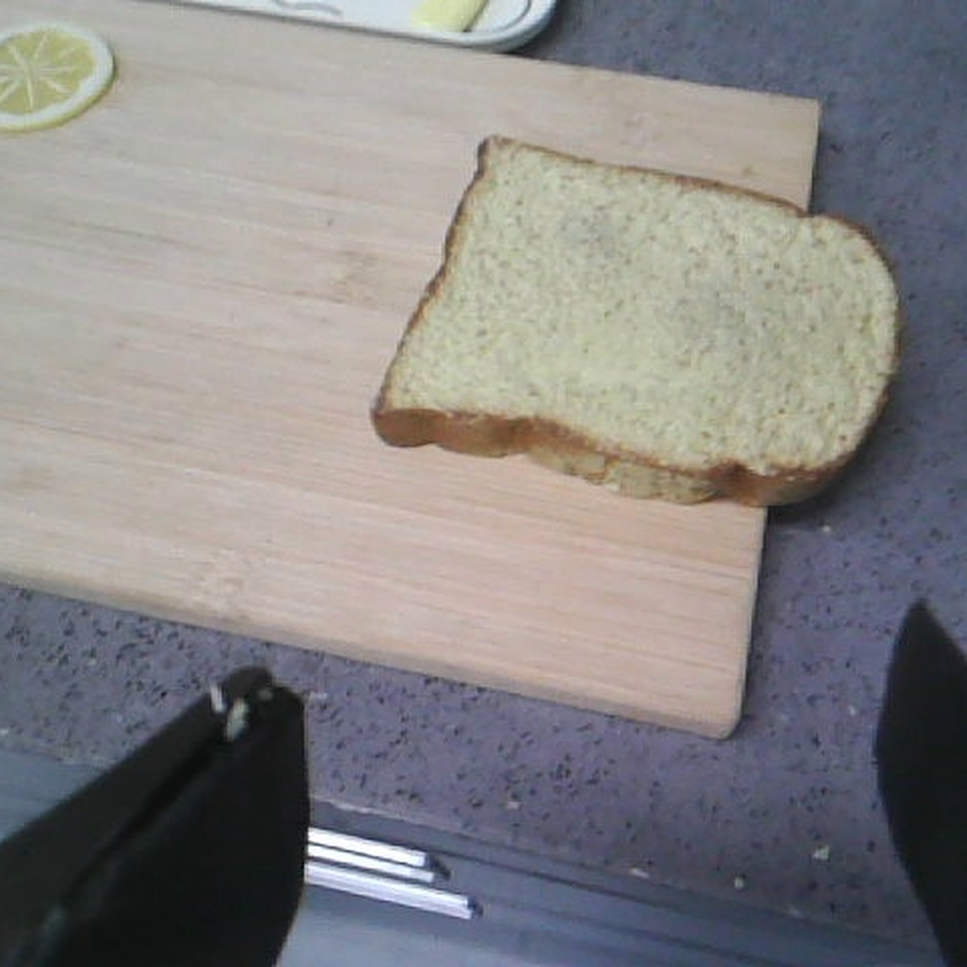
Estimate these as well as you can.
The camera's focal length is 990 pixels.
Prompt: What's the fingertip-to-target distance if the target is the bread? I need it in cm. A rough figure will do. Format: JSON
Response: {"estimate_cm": 19}

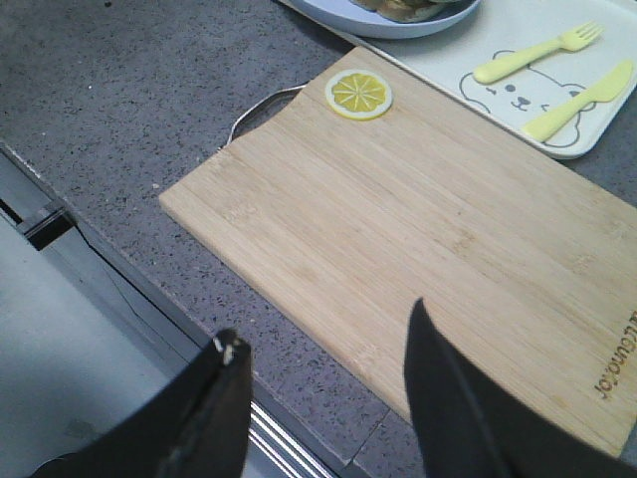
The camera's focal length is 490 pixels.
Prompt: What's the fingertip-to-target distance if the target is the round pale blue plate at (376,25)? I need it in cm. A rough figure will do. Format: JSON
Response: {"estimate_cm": 38}

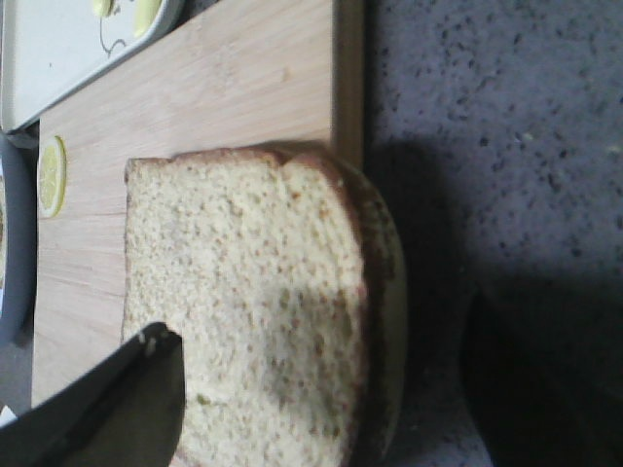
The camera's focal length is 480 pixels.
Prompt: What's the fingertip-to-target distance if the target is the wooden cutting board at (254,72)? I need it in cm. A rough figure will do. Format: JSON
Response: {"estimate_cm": 12}

